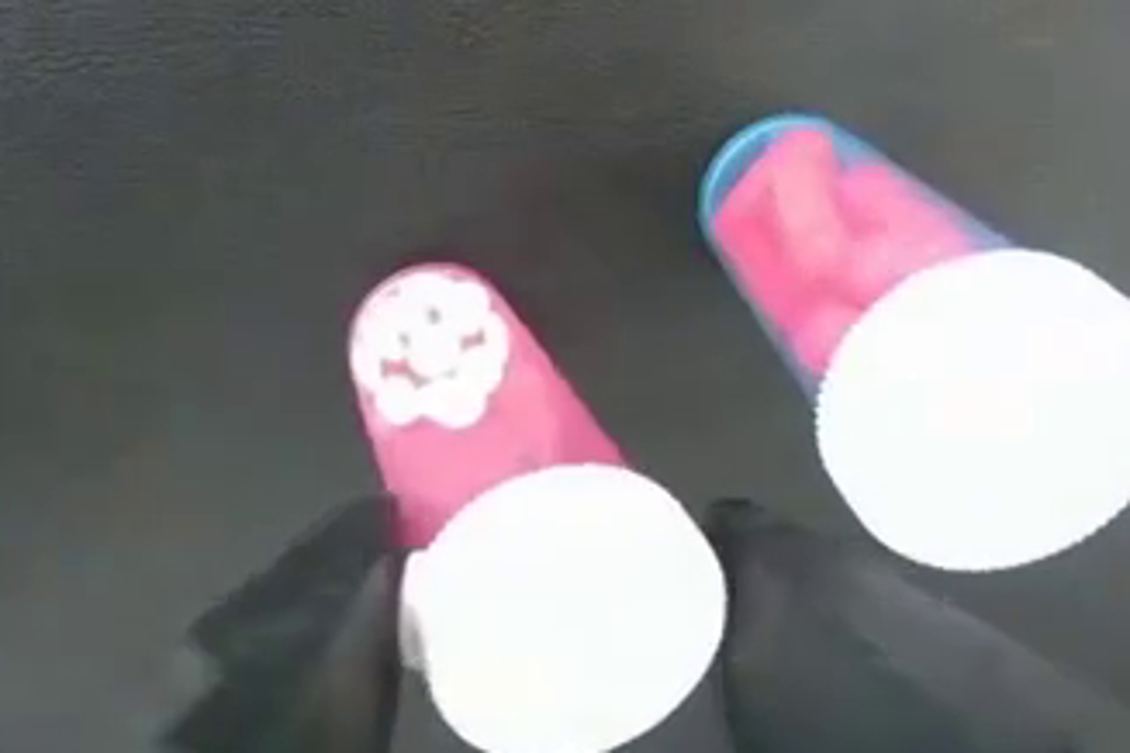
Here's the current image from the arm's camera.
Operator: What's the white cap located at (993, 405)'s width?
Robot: Probably around 27 mm.
